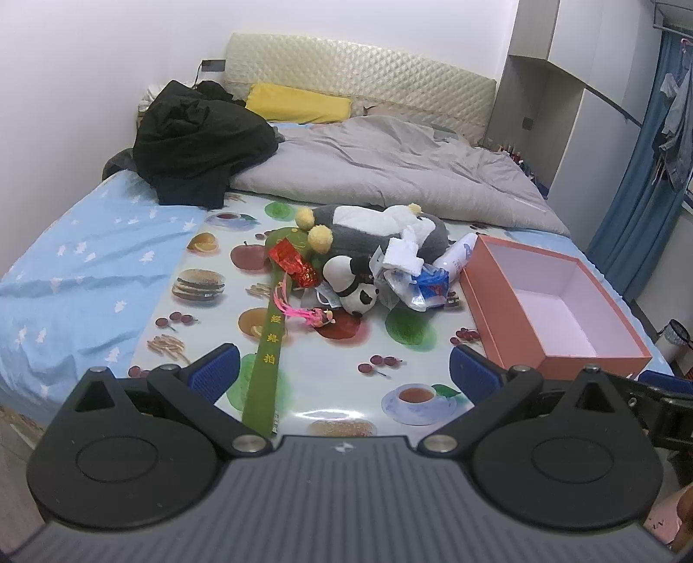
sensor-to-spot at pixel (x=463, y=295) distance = 0.66 m
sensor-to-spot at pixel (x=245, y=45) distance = 1.65 m
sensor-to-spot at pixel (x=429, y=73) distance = 1.79 m
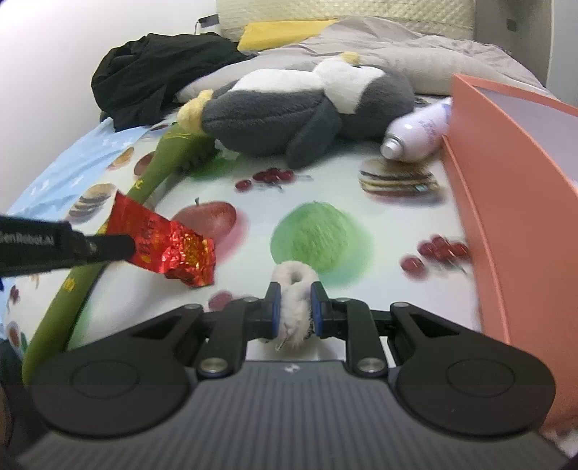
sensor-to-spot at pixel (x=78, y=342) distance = 0.17 m
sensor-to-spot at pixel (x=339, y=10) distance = 1.34 m
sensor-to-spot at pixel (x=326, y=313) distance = 0.10 m
